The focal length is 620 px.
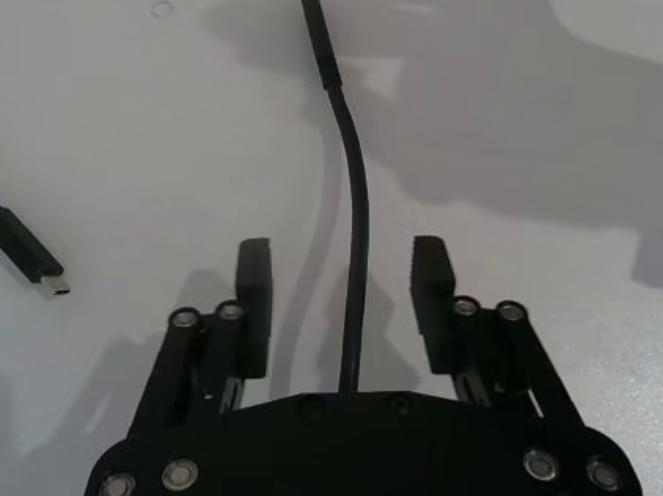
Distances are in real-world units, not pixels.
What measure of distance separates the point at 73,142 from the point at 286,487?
0.147 meters

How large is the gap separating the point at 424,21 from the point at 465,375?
14.0 cm

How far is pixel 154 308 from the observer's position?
0.190 metres

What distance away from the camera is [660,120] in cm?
22.1

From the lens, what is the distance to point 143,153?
0.663ft

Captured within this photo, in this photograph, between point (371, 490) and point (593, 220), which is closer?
point (371, 490)

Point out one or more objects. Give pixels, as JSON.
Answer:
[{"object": "data cable", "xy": [354, 178]}]

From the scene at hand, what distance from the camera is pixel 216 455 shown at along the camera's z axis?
4.12 inches

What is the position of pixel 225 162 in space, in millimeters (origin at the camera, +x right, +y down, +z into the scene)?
(-35, -29, 204)

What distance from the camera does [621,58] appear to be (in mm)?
228

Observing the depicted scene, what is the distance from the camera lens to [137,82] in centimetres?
21.0

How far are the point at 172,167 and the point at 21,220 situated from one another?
0.163 feet

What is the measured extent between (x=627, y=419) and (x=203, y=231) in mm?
141

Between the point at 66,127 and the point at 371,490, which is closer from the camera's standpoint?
the point at 371,490

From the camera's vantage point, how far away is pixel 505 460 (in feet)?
0.340

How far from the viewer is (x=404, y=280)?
196mm

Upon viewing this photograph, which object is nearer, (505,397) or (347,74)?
(505,397)

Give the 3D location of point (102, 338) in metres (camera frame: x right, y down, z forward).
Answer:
(-0.070, 0.027, 0.189)
